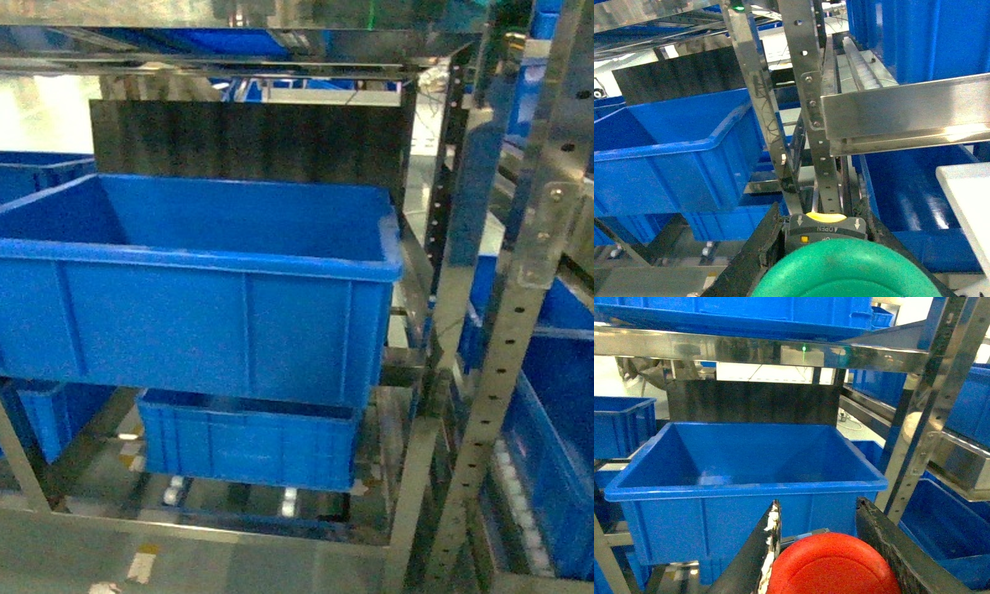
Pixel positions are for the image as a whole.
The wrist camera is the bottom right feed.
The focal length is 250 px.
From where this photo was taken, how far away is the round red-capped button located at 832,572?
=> 2.8 inches
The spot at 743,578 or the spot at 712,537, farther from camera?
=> The spot at 712,537
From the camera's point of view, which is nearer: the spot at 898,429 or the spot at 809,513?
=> The spot at 809,513
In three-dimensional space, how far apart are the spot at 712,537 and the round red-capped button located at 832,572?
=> 16.3 inches
